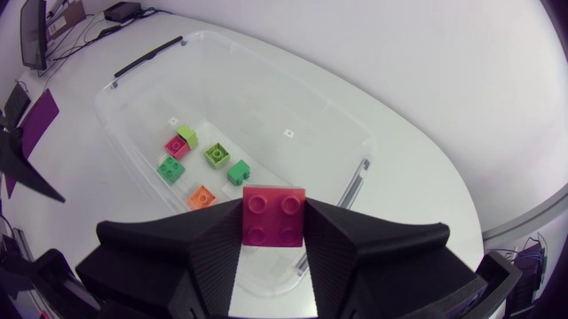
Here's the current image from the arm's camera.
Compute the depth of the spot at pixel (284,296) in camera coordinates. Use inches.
Estimated at 9.7 inches.
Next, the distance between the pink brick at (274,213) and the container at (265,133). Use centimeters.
Just about 20.9 centimeters.
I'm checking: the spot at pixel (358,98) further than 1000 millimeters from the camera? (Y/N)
N.
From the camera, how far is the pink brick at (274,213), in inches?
3.7 inches from the camera.
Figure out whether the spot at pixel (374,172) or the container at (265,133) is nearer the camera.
The container at (265,133) sits closer.
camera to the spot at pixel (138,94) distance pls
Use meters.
It's 0.218 meters away.
